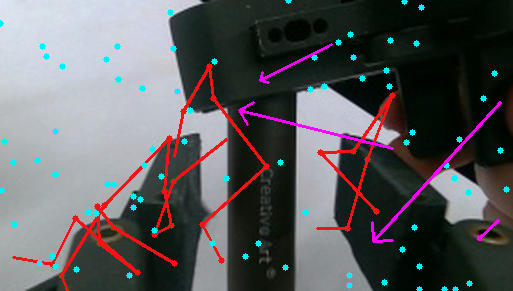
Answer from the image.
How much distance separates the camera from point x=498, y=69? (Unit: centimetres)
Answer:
10.5 cm
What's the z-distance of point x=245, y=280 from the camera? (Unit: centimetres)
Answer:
10.7 cm
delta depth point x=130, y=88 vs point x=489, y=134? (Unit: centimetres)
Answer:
17.0 cm
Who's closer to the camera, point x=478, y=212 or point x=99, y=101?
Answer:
point x=99, y=101
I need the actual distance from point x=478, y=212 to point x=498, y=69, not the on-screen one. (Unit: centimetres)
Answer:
26.4 cm
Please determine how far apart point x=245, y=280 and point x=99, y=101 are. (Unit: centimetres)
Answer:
19.4 cm
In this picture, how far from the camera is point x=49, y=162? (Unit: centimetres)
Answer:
20.6 cm
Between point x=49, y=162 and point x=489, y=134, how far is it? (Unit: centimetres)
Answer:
19.8 cm
